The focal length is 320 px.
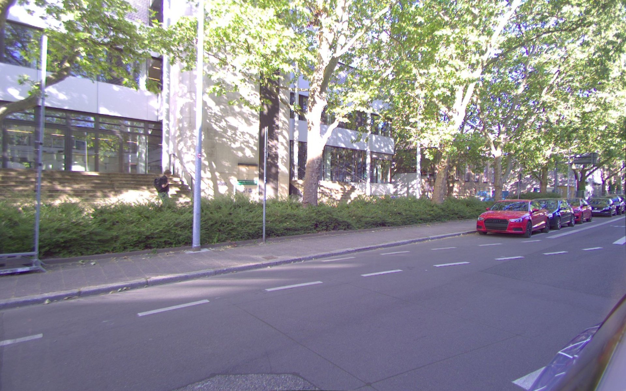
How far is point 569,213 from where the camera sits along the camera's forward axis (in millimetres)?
16009

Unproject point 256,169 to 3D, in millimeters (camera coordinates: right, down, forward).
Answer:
(-3004, -1219, 18412)

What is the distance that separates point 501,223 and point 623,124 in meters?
27.3

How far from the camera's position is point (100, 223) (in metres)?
7.98

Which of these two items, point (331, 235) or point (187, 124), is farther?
point (187, 124)

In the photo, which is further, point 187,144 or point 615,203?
point 615,203

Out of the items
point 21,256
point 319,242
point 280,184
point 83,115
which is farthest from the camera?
point 83,115

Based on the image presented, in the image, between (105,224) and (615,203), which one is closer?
(105,224)

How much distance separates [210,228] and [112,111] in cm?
1339

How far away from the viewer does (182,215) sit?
8.71 meters

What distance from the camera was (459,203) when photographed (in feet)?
64.6

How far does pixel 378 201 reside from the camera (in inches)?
596

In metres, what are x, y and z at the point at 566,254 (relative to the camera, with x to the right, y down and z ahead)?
(6.60, 1.54, 8.27)

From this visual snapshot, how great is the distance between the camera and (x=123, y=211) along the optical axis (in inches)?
317

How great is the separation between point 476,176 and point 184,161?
50121 millimetres

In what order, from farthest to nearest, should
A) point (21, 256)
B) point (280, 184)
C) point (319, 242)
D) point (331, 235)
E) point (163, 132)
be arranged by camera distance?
point (280, 184)
point (163, 132)
point (331, 235)
point (319, 242)
point (21, 256)

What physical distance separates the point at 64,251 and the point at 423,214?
13.4 m

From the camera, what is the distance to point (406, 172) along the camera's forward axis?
44.0m

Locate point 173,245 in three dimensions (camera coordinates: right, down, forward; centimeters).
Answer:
(-330, 126, 789)

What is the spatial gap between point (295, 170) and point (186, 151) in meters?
7.29

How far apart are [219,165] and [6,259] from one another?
11.8 meters

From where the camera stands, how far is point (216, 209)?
397 inches

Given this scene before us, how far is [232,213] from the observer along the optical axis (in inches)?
377
